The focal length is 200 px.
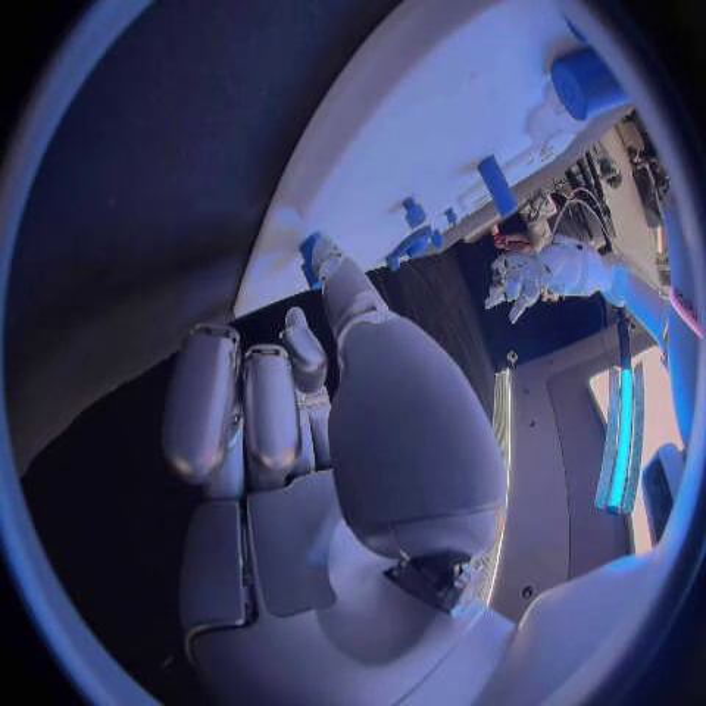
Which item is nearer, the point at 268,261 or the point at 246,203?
the point at 246,203

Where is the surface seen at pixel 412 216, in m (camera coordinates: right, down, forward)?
(0.041, -0.069, 0.111)

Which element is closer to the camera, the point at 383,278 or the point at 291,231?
the point at 291,231

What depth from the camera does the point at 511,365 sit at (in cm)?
231.9

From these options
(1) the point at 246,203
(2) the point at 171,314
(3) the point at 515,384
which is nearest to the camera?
(1) the point at 246,203

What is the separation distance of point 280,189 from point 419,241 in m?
0.224

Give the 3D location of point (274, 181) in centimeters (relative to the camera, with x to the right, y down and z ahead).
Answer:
(-3.3, -6.1, 7.2)

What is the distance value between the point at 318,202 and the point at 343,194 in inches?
0.49

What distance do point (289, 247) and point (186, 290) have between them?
68 millimetres

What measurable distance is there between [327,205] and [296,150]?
2.4cm

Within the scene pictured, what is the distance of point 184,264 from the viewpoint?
0.075 metres

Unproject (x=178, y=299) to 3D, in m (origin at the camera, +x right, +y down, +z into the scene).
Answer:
(-0.103, -0.026, 0.092)

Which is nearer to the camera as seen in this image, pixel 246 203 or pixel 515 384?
pixel 246 203

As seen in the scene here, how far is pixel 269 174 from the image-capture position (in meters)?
0.067

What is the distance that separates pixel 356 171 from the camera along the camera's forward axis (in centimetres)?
6.6

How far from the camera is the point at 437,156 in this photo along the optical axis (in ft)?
0.248

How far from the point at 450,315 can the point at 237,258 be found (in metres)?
1.747

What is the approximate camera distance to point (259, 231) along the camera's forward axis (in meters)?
0.093

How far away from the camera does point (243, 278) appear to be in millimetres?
120

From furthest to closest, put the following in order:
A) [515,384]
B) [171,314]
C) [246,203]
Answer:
[515,384]
[171,314]
[246,203]

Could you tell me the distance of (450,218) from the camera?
225 mm

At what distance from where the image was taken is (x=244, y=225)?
3.31 inches

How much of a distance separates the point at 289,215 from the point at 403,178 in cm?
6.2
